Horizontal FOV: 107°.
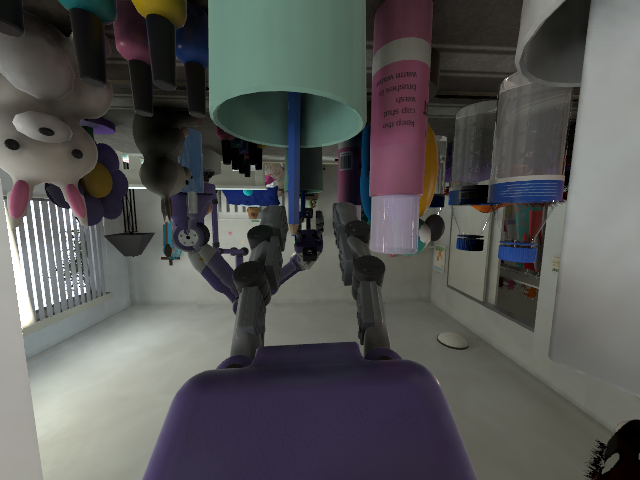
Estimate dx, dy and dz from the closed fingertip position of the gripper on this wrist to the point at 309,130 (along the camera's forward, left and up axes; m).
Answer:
(0.022, 0.001, 0.066)

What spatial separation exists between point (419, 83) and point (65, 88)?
274 millimetres

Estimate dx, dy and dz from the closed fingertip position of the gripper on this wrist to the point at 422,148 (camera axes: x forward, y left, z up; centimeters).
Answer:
(4.2, -8.1, 6.2)

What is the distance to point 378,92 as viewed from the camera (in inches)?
6.84

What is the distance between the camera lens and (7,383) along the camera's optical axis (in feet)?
1.080

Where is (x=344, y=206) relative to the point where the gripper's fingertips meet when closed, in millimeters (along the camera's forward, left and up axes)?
(-1, -19, 13)

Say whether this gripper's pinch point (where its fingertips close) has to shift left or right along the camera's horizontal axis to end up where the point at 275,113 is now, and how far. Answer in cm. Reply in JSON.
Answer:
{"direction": "left", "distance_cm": 2.3}

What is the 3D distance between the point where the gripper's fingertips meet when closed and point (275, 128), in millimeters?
73

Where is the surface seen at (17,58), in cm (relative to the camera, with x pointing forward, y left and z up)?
(16.6, 21.4, 12.8)

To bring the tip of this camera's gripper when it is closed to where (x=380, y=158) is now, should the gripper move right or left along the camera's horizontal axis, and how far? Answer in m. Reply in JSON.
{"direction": "right", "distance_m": 0.051}

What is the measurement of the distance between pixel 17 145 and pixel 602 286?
1.083 ft

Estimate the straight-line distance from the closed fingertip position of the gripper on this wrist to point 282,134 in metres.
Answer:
0.070

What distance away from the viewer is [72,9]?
0.130m

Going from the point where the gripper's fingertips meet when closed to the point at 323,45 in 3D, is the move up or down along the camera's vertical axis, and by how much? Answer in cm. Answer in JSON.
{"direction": "up", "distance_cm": 6.5}

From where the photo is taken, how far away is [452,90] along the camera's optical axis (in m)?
0.284

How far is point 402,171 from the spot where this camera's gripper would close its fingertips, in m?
0.088

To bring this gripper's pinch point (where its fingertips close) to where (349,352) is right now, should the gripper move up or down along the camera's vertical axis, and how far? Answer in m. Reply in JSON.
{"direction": "down", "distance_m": 0.035}

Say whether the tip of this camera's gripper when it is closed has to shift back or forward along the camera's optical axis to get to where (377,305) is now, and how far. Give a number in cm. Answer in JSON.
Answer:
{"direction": "back", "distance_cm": 4.8}

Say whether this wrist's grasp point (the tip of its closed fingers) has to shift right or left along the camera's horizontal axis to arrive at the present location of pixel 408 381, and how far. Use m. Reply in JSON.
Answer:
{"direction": "right", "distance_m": 0.025}

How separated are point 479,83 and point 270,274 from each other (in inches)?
12.89
